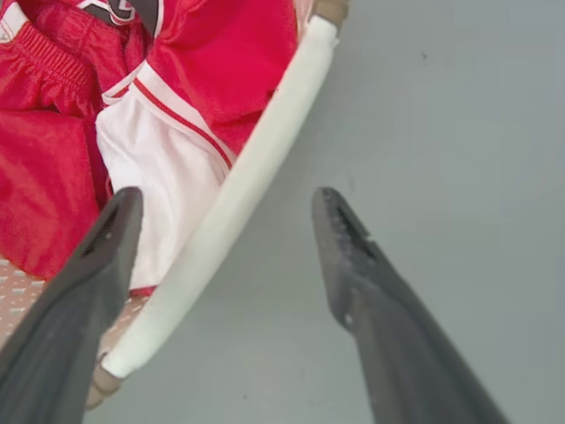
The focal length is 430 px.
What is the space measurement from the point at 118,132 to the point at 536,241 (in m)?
0.268

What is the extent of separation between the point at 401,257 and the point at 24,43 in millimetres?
279

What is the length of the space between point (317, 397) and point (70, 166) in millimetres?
216

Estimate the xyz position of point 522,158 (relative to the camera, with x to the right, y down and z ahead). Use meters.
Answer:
(0.155, -0.036, 0.300)

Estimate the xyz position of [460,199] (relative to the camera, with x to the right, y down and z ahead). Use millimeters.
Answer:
(115, -9, 301)

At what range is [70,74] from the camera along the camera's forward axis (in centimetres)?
24.0

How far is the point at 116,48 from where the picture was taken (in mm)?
240

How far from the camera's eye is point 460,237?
0.987 ft

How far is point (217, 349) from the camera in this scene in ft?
0.988

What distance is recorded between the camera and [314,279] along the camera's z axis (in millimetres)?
302

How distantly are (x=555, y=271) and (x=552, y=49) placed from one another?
0.476 ft

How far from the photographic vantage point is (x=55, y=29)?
0.800 ft

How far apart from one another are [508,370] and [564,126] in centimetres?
16.0

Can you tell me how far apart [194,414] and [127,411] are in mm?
48

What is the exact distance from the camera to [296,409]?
29.8cm

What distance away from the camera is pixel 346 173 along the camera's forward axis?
30.3cm

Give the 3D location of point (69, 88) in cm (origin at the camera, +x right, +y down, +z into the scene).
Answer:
(-13.0, -7.6, 24.2)

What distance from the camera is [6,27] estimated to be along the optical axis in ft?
0.796
